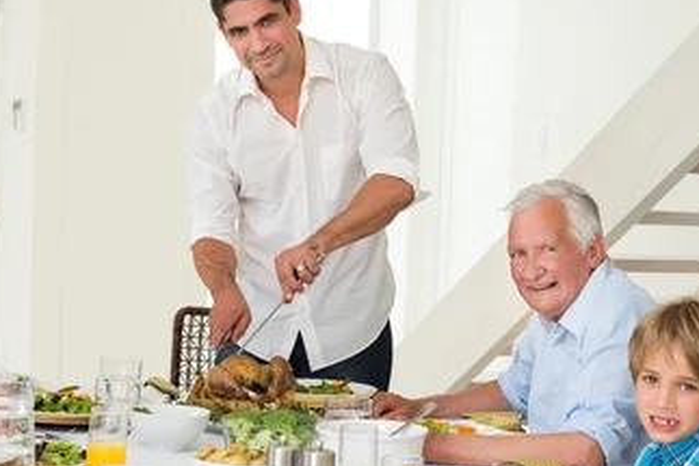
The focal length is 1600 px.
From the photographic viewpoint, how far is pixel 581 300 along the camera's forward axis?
2.98 metres

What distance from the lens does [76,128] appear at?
21.9 ft

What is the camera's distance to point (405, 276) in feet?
25.9

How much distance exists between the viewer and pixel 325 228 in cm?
349

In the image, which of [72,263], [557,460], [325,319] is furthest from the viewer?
[72,263]

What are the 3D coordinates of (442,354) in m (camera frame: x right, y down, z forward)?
(0.29, 0.38, 5.00)

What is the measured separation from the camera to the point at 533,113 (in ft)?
23.0

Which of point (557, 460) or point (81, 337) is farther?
point (81, 337)

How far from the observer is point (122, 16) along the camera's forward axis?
21.9 ft

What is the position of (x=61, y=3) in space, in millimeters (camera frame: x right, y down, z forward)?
(-1192, -951, 6590)

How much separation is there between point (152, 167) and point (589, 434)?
4.37 metres

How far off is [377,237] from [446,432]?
4.22ft

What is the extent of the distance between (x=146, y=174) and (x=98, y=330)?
2.28 feet

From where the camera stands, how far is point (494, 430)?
9.34ft

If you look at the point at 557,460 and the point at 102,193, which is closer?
the point at 557,460

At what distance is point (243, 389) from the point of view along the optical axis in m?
2.81

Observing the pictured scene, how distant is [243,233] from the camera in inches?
155

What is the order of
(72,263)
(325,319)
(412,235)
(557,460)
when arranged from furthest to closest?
1. (412,235)
2. (72,263)
3. (325,319)
4. (557,460)

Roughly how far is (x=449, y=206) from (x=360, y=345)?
3995 millimetres

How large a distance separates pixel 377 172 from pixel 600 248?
2.53 ft

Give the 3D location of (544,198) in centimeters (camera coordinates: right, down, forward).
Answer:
(37, -7, 305)

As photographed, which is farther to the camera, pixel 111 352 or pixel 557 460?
pixel 111 352

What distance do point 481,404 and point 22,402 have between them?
1.62m
